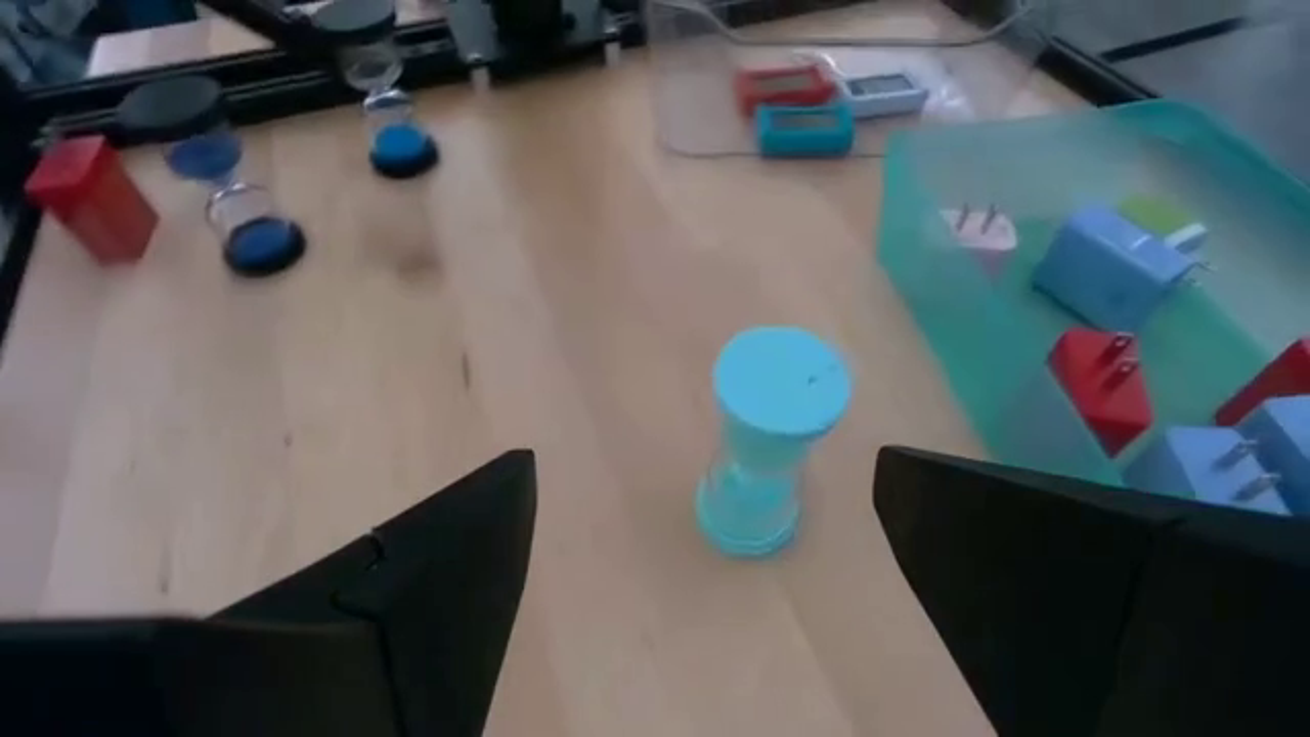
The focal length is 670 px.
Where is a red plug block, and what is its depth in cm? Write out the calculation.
Position in the image: (1094, 365)
Edges: (1075, 328), (1143, 430)
Size in pixels = √((1143 - 1075)² + (430 - 328)²) = 123 px
Real size ≈ 4.9 cm
Depth = focal length · real size / size in pixels = 670 · 4.9 / 123 = 26.7 cm
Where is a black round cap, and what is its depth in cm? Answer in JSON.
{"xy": [170, 109], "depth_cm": 32.1}
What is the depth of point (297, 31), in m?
0.443
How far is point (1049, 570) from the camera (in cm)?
6.8
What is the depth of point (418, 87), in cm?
51.1
